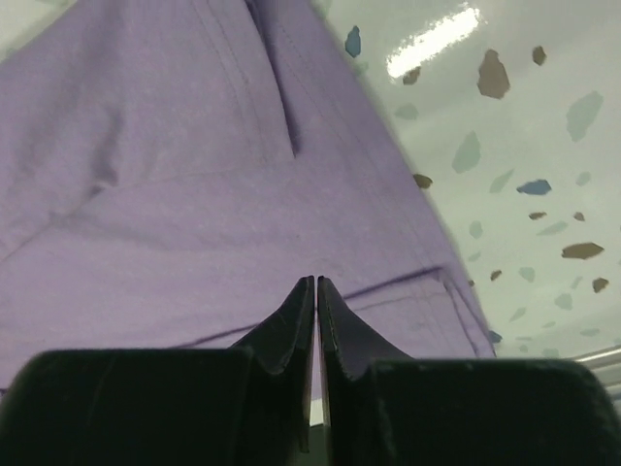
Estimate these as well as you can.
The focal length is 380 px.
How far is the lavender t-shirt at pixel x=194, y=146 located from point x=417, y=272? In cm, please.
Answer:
14.3 cm
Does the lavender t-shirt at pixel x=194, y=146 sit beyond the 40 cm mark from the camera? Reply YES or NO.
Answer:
NO
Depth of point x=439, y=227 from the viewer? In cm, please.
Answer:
20.7 cm
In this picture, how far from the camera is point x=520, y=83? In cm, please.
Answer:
15.8 cm
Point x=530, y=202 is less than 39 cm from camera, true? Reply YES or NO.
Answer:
YES
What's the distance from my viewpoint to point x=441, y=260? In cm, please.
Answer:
22.2 cm
